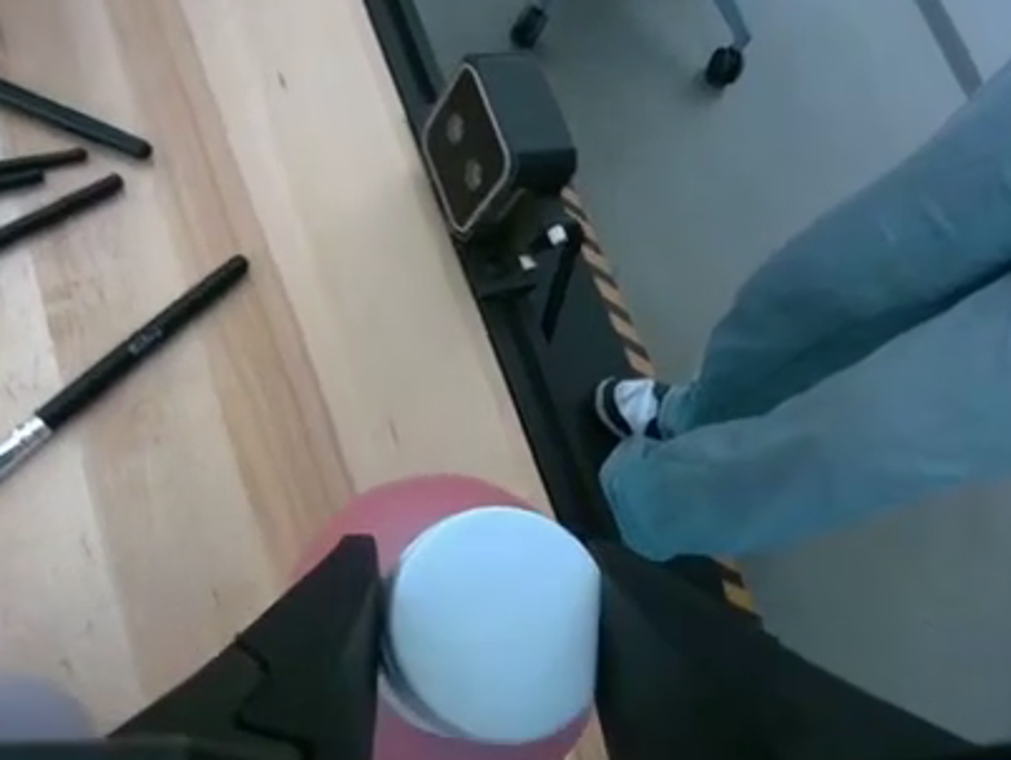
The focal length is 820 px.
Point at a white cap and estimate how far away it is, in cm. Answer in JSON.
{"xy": [496, 577], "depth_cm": 9.4}
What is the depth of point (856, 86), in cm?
165.8
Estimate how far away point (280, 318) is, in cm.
27.3
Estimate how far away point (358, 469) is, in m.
0.27
